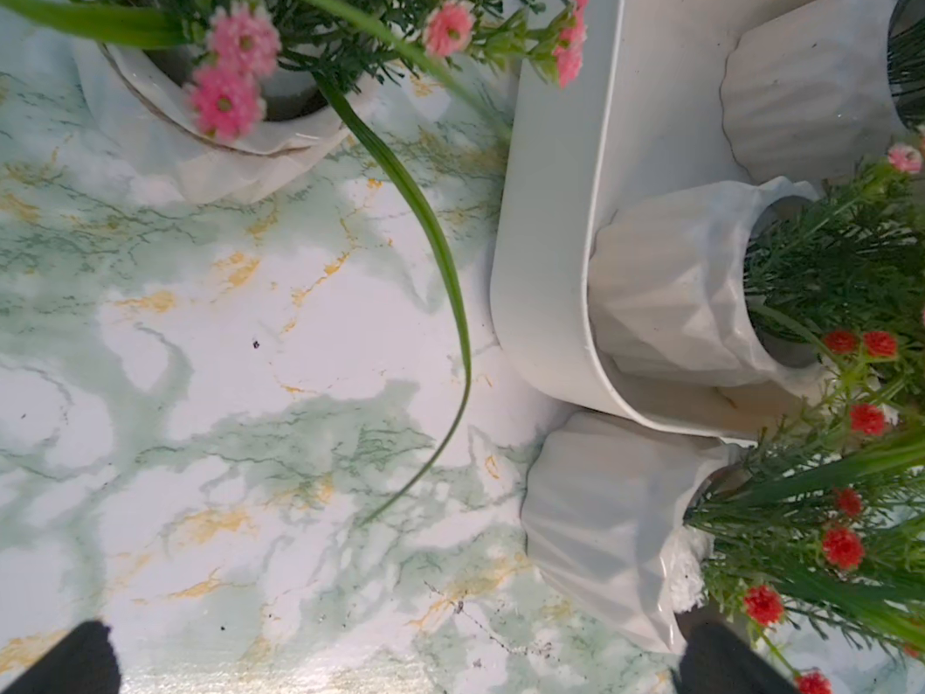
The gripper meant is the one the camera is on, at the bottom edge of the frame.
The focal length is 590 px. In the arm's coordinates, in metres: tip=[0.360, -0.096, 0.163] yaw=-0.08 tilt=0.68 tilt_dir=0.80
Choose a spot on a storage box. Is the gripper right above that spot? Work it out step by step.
Storage box: pixel (564, 218)
Going straight down, the gripper lands at: (212, 477)
Error right in the picture ~ 0.115 m
Error up in the picture ~ 0.091 m
Picture right, in the arm's axes = (cos(yaw), sin(yaw)) = (cos(-0.08), sin(-0.08)) = (0.997, -0.080)
Picture up, in the arm's axes = (-sin(yaw), cos(yaw)) = (0.080, 0.997)
Move = error right * picture right + error up * picture up = 0.115 * (0.997, -0.080) + 0.091 * (0.080, 0.997) = (0.122, 0.082) m
New position = tip + move = (0.360, -0.096) + (0.122, 0.082) = (0.482, -0.014) m
Length of the move = sqrt(0.122**2 + 0.082**2) = 0.147 m
Lined up (within 0.02 m)? 0.147 >= 0.02, so no
